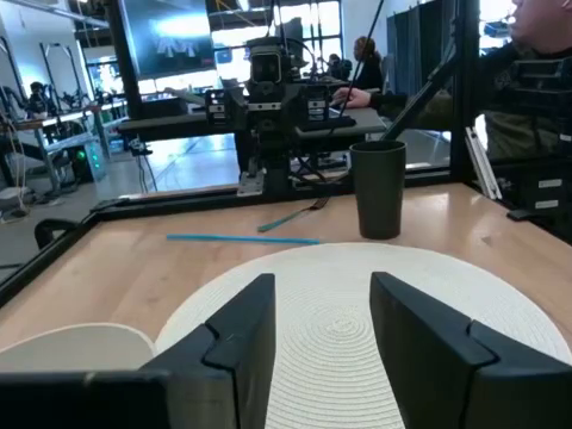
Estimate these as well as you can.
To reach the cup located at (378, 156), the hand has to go right.
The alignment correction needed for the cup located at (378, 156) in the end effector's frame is 4.4 in to the right and 1.6 in down.
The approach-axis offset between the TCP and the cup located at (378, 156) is 15.9 in.
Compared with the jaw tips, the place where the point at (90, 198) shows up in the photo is higher.
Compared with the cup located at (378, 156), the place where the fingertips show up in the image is lower.
